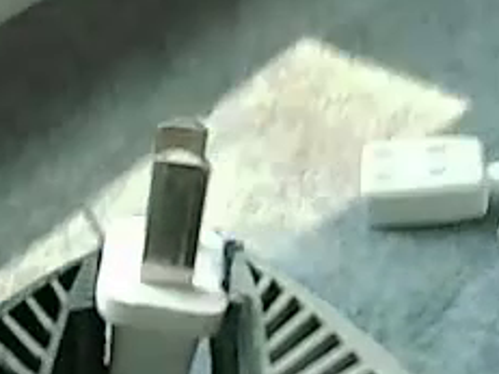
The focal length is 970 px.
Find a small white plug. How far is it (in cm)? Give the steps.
Location: (437, 180)
Opposite edges: (432, 137), (432, 223)
Size in the image = 223 − 137 = 86 px
True size ≈ 3.5 cm
Distance = focal length × true size / size in the image = 970 × 3.5 / 86 = 39.5 cm
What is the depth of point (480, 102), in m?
0.437
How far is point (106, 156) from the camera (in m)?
0.448
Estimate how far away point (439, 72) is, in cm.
45.5
